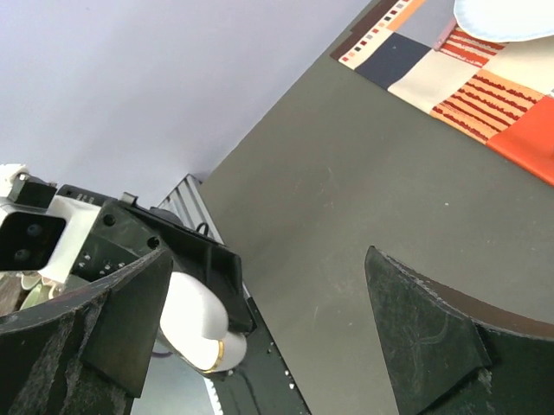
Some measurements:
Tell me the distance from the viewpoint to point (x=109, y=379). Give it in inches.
3.6in or so.
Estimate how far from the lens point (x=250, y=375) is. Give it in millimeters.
That's 460mm.
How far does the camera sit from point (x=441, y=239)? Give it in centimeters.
Close to 39.1cm.
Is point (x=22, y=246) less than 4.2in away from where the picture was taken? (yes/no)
No.
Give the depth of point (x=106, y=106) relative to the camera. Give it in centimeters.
Roughly 59.7cm from the viewpoint.
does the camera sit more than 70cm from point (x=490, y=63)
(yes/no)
No.
